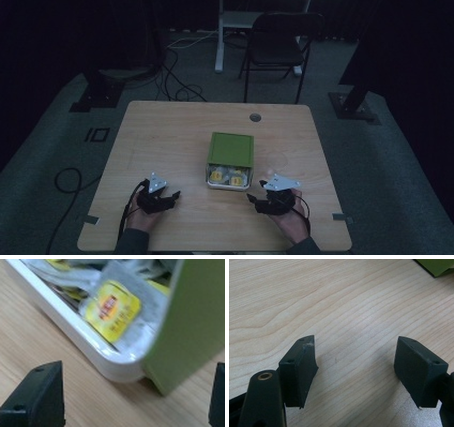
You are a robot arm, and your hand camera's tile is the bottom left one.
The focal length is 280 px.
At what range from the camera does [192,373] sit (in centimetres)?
19.2

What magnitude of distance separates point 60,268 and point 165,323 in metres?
0.094

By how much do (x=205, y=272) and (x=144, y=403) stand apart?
4.01 inches

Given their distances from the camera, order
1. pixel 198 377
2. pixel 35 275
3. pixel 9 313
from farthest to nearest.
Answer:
pixel 9 313 > pixel 198 377 > pixel 35 275

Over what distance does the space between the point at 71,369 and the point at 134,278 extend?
78 millimetres

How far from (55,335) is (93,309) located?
6.1 cm

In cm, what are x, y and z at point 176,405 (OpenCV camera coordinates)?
(4.2, 4.1, 18.1)

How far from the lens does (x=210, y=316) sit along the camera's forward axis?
14.1 cm

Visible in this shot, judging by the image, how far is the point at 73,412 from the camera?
176 millimetres

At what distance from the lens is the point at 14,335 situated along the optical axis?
0.713 ft

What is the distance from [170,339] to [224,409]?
0.042 metres

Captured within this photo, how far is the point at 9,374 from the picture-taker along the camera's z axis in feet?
0.636

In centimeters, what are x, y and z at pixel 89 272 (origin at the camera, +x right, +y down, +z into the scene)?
(-1.5, -4.4, 18.2)

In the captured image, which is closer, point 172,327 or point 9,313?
point 172,327

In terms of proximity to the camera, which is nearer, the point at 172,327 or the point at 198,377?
the point at 172,327

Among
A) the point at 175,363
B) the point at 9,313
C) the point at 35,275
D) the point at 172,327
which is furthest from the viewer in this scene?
the point at 9,313

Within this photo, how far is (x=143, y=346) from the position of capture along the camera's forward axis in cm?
14.9

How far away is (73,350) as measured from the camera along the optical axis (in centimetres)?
20.9

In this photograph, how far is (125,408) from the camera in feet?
0.586

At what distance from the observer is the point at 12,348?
209 millimetres

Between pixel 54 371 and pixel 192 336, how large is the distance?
79 millimetres

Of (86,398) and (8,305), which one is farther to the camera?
(8,305)

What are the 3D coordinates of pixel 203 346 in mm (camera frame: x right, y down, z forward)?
(55, 3, 169)
